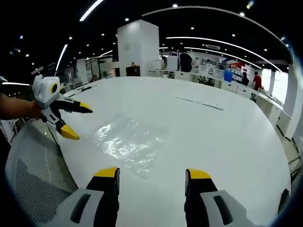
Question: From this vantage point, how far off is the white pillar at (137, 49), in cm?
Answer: 221.2cm

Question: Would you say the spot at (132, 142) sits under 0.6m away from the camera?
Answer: Yes

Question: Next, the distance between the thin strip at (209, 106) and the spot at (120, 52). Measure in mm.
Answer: 3138mm

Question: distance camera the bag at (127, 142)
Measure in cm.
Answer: 26.7cm

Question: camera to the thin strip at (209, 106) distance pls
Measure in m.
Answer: 0.456m

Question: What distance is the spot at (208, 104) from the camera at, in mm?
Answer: 473mm

